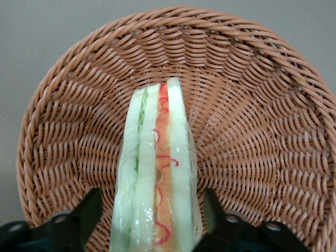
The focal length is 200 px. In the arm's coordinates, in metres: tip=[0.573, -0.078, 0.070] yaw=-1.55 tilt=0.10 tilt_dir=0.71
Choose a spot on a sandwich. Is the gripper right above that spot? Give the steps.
Sandwich: pixel (158, 174)
Where the gripper would land: (154, 193)
Offset right in the image ≈ 0.007 m
Offset up in the image ≈ 0.025 m
Image right, in the arm's axes = (cos(yaw), sin(yaw)) = (cos(-1.55), sin(-1.55)) = (0.021, -1.000)
Image up, in the arm's axes = (-sin(yaw), cos(yaw)) = (1.000, 0.021)
Move = offset right × image right + offset up × image up = 0.007 × (0.021, -1.000) + 0.025 × (1.000, 0.021) = (0.025, -0.006) m
New position = tip + move = (0.573, -0.078) + (0.025, -0.006) = (0.598, -0.084) m
Distance to move = √(0.025² + (-0.006)²) = 0.026 m
Lined up (within 0.02 m)? 0.026 ≥ 0.02, so no
